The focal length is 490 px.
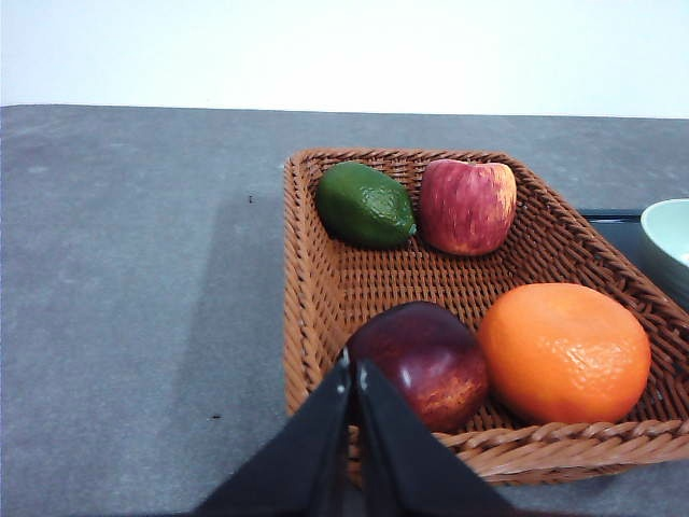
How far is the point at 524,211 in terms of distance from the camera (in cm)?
37.1

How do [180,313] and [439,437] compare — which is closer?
[439,437]

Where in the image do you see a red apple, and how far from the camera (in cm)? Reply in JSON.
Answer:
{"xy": [465, 206], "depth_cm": 33.5}

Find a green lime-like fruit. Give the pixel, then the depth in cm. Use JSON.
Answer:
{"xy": [365, 204], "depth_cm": 34.8}

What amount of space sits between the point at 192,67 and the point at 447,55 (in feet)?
1.148

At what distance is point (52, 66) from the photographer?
63.0 cm

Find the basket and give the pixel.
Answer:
(324, 280)

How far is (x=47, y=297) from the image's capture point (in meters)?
0.323

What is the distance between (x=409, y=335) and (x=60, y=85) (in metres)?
0.652

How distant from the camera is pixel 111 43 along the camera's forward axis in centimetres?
62.6

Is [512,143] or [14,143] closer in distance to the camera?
[14,143]

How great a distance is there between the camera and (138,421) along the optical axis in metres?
0.248

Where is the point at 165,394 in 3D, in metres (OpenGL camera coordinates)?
(-0.103, -0.073, -0.263)

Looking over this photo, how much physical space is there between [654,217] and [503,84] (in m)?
0.427

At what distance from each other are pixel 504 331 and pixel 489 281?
12.6cm

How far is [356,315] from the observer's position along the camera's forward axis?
31.0 centimetres

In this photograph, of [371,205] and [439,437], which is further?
[371,205]

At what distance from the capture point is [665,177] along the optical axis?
0.574 meters

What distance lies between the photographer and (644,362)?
216 mm

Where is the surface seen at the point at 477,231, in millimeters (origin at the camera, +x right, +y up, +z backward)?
(83, 18, -340)

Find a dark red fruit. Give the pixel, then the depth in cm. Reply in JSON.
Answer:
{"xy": [425, 361], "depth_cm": 20.0}
